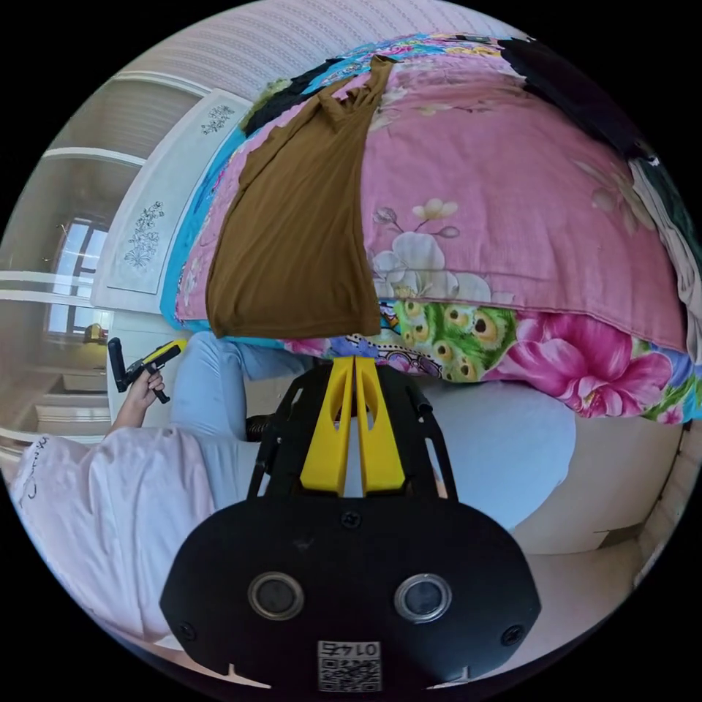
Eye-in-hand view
### Estimate depth: pixel <385, 287>. Answer in cm. Roughly is fine.
approximately 19 cm

### Estimate depth: pixel <484, 251>. Answer in cm. Roughly is fine.
approximately 13 cm

### Estimate depth: pixel <382, 266>. Answer in cm. Roughly is fine.
approximately 19 cm

### Estimate depth: pixel <243, 472>. Answer in cm. Roughly is fine.
approximately 23 cm

### Estimate depth: pixel <425, 216>. Answer in cm. Roughly is fine.
approximately 16 cm

### Estimate depth: pixel <430, 346>. Answer in cm. Roughly is fine.
approximately 18 cm

### Q: distance between pixel <425, 216> and pixel <385, 287>, in cm? Roughly is fine.
approximately 8 cm

